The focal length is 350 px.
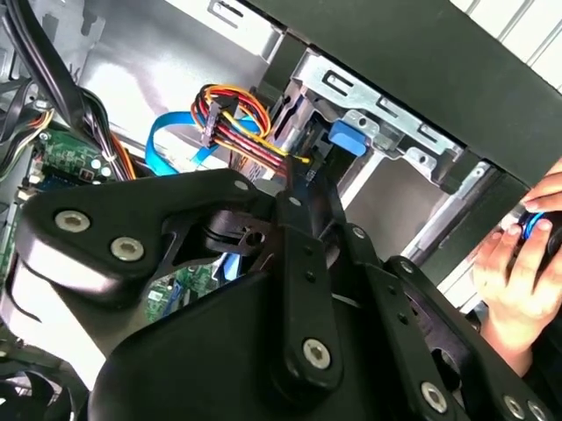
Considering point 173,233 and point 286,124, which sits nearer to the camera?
point 173,233

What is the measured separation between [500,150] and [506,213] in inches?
1.32

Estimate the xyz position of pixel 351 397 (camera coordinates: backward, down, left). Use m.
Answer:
(-0.071, 0.039, -0.015)

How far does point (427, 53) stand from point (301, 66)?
0.045 metres

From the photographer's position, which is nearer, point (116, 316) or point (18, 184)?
point (116, 316)

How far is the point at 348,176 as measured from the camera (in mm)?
169

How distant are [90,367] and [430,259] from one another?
0.497ft

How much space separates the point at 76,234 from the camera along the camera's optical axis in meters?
0.069

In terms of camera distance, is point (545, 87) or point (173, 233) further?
point (545, 87)

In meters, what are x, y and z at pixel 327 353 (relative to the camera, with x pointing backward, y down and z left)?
(-0.069, 0.029, -0.010)

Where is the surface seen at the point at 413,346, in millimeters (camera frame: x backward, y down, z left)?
(-81, 32, -31)

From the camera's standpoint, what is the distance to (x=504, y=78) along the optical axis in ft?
0.429

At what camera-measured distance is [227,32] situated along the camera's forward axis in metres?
0.119

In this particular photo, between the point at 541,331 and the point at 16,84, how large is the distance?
605 mm

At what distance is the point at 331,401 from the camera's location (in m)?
0.069

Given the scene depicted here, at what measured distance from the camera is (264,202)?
12.0 centimetres

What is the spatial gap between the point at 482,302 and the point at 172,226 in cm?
47.2

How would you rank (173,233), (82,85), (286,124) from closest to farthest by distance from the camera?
(173,233) → (286,124) → (82,85)

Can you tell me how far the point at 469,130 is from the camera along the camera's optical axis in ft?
0.461

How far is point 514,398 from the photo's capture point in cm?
8.4

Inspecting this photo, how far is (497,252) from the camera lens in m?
0.379

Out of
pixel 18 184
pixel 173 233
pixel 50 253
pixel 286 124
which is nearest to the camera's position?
pixel 50 253

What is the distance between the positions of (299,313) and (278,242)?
2.8 cm
